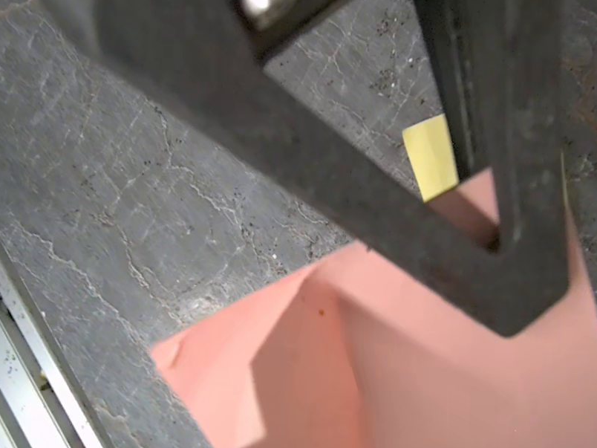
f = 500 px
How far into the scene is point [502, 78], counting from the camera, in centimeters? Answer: 7.3 centimeters
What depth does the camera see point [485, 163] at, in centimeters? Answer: 8.6 centimeters
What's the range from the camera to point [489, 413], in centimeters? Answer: 8.8 centimeters
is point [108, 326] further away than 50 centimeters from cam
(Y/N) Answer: N
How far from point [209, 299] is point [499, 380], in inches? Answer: 8.3 inches
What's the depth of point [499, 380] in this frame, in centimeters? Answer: 8.7 centimeters
